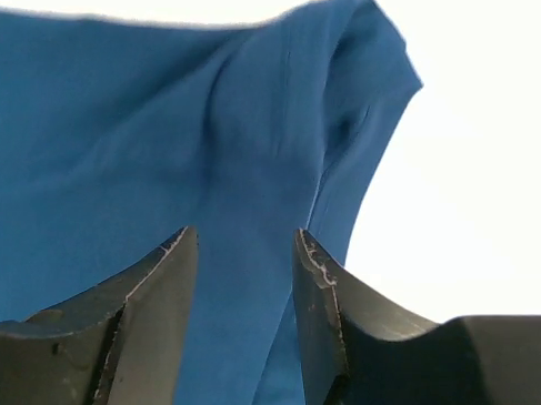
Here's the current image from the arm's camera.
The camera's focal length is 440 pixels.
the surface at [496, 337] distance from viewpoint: 35 mm
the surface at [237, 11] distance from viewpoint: 182 mm
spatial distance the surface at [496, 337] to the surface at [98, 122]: 179 mm
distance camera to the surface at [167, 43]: 174 mm
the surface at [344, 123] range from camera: 189 mm
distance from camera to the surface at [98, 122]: 183 mm
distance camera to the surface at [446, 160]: 224 mm
